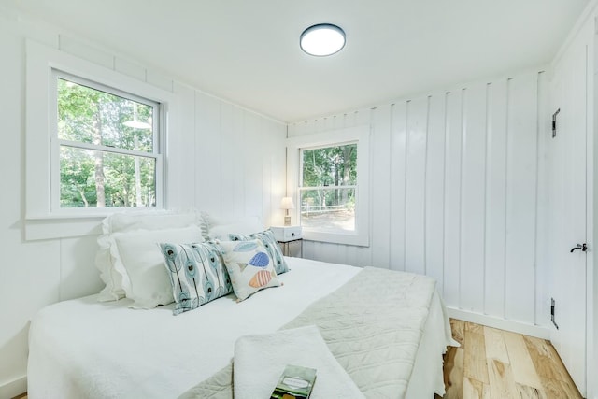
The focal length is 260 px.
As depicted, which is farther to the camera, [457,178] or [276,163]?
[276,163]

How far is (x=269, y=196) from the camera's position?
3.60 metres

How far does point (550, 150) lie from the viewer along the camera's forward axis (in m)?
2.19

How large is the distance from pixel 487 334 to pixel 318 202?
7.46 ft

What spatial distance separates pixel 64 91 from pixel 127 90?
404mm

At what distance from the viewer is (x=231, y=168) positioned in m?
3.05

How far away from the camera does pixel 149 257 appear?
1694 mm

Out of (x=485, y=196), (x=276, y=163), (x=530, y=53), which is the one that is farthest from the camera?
(x=276, y=163)

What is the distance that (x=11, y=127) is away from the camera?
1624 mm

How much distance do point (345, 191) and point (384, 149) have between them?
2.40ft

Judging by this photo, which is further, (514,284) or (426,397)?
(514,284)

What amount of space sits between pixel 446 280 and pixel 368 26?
7.94ft

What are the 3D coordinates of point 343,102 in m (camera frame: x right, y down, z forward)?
(0.52, -1.13, 3.06)

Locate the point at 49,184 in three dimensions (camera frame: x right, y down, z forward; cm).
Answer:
(-169, -10, 178)

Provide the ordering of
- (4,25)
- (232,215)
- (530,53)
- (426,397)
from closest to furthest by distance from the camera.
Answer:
1. (426,397)
2. (4,25)
3. (530,53)
4. (232,215)

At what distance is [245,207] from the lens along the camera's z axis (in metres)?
3.22

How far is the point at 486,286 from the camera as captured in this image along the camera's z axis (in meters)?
2.48

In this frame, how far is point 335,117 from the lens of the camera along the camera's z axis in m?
3.44

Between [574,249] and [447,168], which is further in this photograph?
[447,168]

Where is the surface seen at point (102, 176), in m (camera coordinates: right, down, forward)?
(-1.57, -0.19, 2.09)

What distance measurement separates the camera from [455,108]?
2611mm

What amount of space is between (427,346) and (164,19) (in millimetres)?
2453

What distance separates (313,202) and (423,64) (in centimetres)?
211
